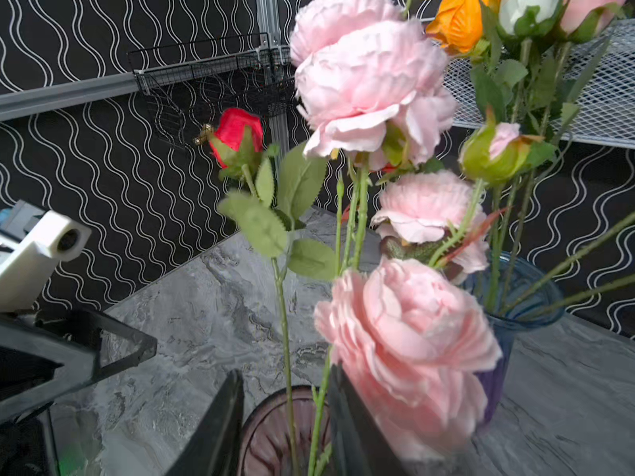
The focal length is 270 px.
Input: Tell me how to nudge the arm so it's aiming right at the pale pink bloom near [403, 326]. Tell me briefly.
Output: Just 4 cm to the right and 1 cm up.
Input: Current distance from fingertips to the purple-blue vase? Tell me briefly.
Output: 25 cm in a straight line.
